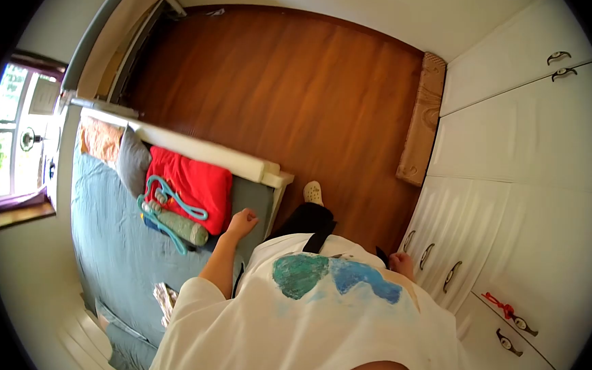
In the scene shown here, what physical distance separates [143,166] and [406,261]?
1072 millimetres

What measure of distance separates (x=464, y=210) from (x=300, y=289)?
2.649 ft

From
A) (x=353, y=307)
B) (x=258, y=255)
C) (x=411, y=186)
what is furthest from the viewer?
(x=411, y=186)

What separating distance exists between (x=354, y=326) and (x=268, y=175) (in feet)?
2.233

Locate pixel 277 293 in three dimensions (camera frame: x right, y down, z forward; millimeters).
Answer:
(-22, 124, 218)

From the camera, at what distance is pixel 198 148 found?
2.660 feet

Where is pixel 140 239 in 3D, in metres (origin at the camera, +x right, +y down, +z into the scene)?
(-0.882, 0.302, 0.917)

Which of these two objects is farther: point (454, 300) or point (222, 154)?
point (222, 154)

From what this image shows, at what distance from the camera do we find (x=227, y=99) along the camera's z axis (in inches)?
50.18

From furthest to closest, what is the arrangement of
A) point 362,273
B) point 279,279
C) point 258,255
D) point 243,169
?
point 243,169, point 258,255, point 362,273, point 279,279

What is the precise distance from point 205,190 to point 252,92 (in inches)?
31.79

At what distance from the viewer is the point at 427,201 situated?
1000mm

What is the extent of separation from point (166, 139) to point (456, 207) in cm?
133.1

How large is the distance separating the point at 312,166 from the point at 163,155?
0.816 metres

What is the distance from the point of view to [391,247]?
1.167m

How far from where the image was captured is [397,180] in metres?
1.191

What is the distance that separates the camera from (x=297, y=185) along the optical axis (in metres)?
1.246

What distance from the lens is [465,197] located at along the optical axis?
67.7 cm

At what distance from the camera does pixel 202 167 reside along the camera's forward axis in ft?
2.398

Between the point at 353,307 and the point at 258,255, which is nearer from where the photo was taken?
the point at 353,307

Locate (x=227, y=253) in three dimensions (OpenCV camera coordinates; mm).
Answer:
(-156, 155, 441)

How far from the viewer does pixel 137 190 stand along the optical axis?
31.46 inches
